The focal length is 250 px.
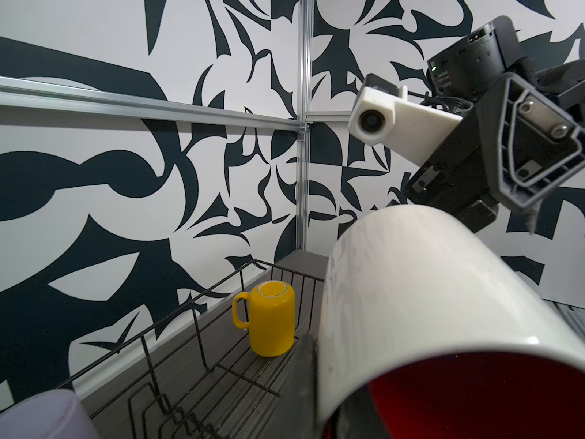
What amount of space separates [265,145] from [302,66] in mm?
277

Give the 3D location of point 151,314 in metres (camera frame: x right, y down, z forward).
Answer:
(-0.278, 0.178, 0.534)

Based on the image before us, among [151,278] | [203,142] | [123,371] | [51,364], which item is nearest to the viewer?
[51,364]

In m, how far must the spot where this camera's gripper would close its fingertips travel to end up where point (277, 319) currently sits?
0.353

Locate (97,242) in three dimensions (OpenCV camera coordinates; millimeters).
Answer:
(-312, 34, 440)

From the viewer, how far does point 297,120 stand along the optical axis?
0.818 metres

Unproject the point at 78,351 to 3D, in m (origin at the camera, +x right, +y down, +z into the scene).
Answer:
(-0.336, 0.195, 0.440)

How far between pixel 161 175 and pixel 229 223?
0.683 feet

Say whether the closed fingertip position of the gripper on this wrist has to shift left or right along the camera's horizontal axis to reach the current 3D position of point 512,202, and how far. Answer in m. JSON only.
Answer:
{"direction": "right", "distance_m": 0.103}

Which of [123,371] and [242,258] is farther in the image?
[242,258]

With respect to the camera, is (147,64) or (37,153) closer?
(37,153)

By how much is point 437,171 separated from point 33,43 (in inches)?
19.49

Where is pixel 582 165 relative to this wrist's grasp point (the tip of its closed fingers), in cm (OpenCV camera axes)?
(14.6, -7.5, 1.8)

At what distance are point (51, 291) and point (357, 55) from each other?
0.828 metres

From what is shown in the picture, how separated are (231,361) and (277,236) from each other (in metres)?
0.440

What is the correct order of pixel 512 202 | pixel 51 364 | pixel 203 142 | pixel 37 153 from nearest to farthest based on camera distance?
pixel 512 202 < pixel 37 153 < pixel 51 364 < pixel 203 142

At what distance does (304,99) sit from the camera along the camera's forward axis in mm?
798

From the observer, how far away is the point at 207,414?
37.2 cm

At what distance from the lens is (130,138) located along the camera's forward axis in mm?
454

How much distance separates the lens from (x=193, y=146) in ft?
1.811

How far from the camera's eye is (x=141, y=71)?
1.443 feet

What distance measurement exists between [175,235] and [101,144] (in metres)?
0.200

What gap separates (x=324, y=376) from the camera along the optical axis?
68 mm

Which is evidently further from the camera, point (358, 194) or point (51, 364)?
point (358, 194)

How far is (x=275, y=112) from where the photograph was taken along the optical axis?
731mm

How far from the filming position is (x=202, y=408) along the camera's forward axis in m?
0.386

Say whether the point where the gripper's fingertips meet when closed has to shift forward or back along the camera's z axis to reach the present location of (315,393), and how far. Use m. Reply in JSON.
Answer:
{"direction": "back", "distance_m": 0.026}
